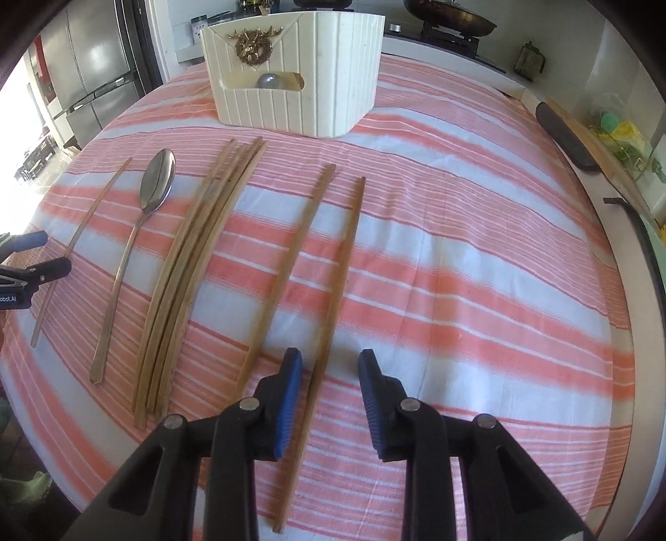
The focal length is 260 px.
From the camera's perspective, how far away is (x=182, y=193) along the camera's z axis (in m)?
0.18

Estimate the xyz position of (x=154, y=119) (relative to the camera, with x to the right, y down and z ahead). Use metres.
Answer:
(-0.262, -0.255, 0.255)

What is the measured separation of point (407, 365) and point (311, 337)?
52 millimetres

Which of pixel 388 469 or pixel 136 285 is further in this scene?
pixel 136 285

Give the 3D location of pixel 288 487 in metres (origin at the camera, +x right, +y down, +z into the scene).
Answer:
(-0.019, 0.097, 0.095)

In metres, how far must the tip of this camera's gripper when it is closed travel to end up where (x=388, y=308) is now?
0.04

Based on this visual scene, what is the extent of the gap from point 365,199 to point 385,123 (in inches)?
4.97

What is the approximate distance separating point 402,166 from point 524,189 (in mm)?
144

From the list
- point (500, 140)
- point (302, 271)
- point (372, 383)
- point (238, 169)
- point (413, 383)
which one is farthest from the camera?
point (500, 140)

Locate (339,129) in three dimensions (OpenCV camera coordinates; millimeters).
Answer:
(10, -146, 204)

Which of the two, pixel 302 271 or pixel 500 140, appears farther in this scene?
pixel 500 140

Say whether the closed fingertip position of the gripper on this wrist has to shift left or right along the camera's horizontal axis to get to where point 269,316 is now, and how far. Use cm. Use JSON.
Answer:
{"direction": "left", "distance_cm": 3.3}

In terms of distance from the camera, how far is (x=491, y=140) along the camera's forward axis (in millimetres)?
233

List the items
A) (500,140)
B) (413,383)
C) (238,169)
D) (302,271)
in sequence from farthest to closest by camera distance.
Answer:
(500,140)
(238,169)
(302,271)
(413,383)

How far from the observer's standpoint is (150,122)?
0.826 ft

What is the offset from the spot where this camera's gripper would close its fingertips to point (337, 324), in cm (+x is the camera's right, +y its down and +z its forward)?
(0.4, -1.7, 0.5)

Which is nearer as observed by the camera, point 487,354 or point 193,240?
point 487,354

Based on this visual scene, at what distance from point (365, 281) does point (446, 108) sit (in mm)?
302

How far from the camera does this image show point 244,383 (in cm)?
11.8

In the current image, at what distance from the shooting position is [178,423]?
0.06 metres

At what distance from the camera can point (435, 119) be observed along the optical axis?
23.8 cm

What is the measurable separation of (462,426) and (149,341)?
0.16 m

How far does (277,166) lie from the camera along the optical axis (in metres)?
0.19

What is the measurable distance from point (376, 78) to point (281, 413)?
1.016 feet

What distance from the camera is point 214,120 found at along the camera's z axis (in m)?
0.23

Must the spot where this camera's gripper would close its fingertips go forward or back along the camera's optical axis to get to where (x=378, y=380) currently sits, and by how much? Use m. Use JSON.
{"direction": "back", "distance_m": 0.040}

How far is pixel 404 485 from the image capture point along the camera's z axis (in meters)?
0.10
